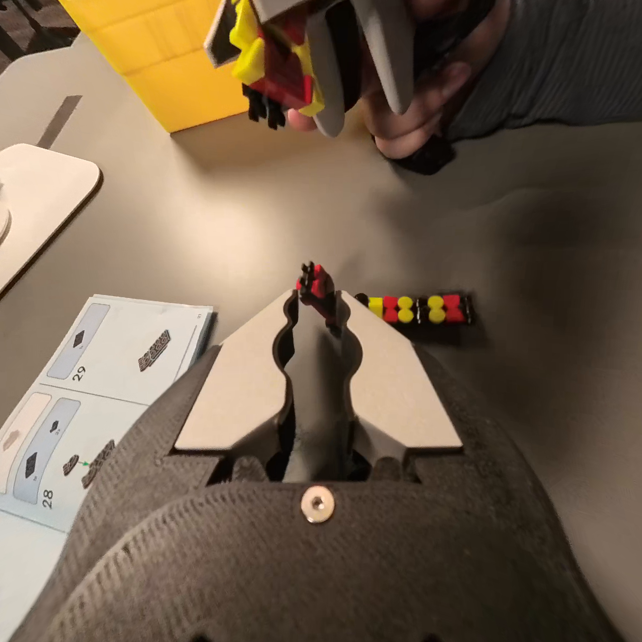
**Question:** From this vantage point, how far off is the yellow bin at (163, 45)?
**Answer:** 19.8 cm.

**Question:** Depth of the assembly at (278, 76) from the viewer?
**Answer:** 8.3 cm.

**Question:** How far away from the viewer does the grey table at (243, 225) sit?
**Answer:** 20.2 cm.

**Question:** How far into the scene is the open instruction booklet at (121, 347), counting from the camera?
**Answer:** 17.6 cm.

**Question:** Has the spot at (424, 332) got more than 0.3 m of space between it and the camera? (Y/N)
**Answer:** N.

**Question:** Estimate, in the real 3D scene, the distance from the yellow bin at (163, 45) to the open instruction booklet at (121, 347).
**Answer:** 22.1 cm.

